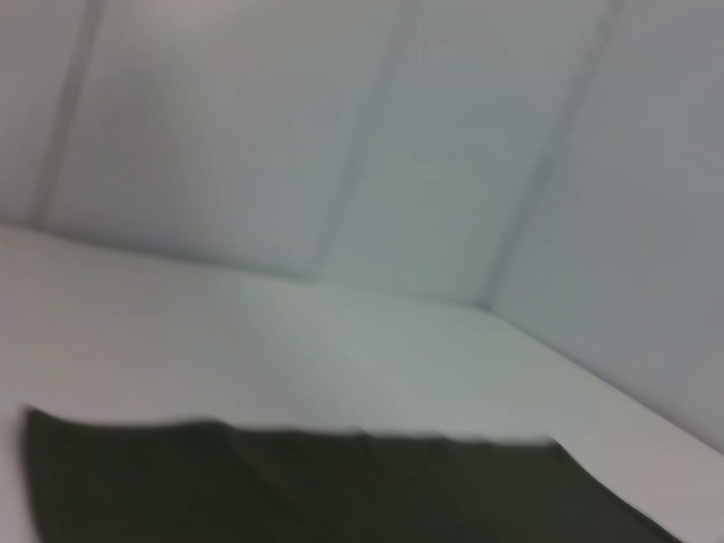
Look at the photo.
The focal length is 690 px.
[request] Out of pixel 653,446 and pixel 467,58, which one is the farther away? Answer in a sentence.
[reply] Measured from the camera, the farther of pixel 653,446 and pixel 467,58 is pixel 467,58.
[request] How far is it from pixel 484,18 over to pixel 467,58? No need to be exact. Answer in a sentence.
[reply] Measured point to point, pixel 484,18 and pixel 467,58 are 0.06 m apart.
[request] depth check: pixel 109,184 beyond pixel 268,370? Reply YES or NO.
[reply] YES
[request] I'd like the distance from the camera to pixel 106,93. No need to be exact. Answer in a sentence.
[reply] From the lens, pixel 106,93 is about 0.79 m away.
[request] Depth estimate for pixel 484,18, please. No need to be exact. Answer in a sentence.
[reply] The camera is separated from pixel 484,18 by 0.98 m.
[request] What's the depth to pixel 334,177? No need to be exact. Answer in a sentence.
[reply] In this image, the depth of pixel 334,177 is roughly 0.96 m.
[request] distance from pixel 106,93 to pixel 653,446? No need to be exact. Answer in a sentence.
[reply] Pixel 106,93 and pixel 653,446 are 0.77 m apart.
